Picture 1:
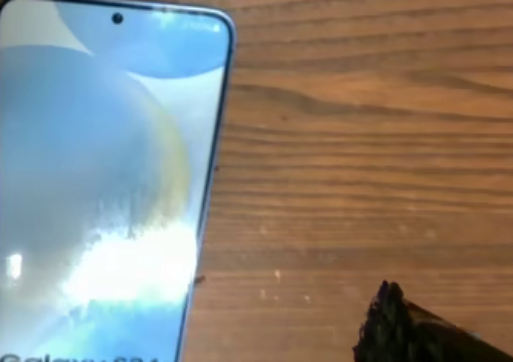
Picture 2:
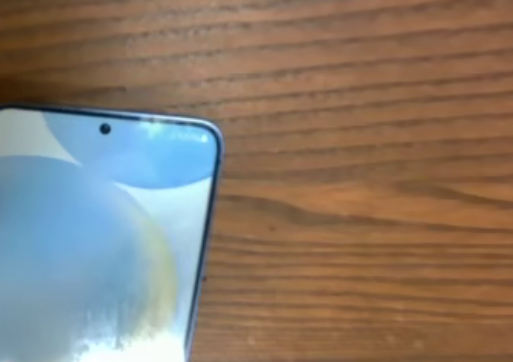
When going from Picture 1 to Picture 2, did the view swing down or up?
Up
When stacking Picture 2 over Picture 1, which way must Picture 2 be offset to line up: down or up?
Up
